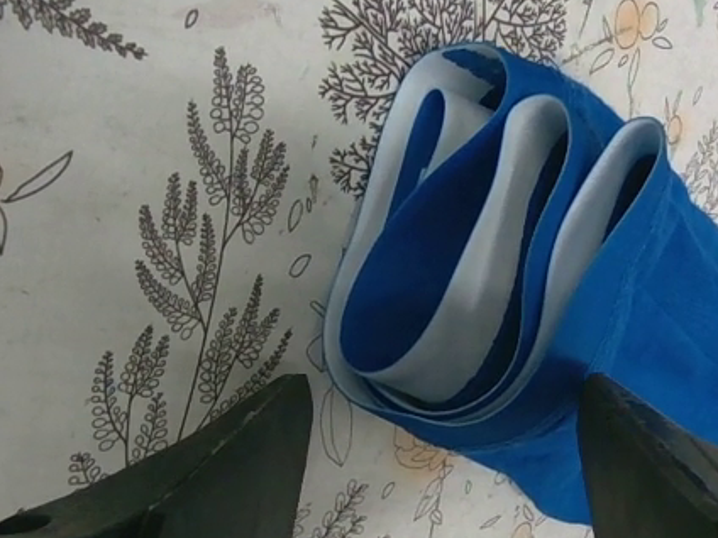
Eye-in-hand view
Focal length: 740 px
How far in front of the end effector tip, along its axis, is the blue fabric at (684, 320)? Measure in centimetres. 3.9
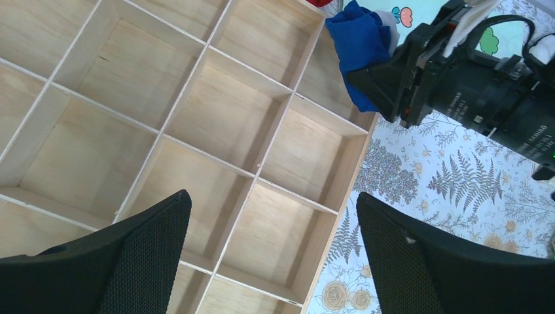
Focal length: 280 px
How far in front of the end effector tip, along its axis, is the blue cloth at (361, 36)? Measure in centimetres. 18.9
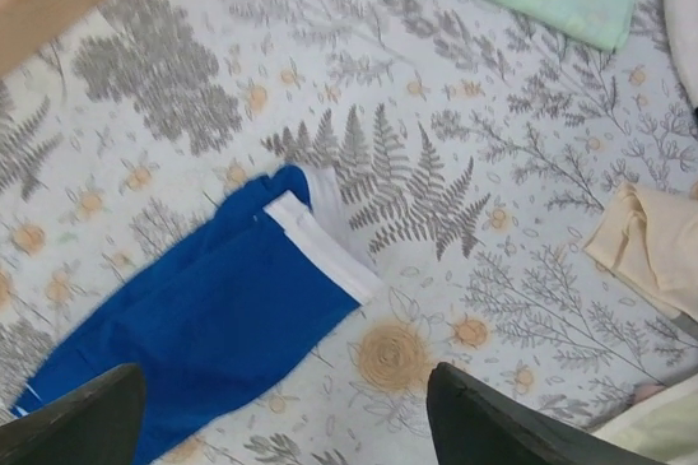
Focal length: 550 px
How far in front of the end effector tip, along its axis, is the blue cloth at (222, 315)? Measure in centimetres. 11.7
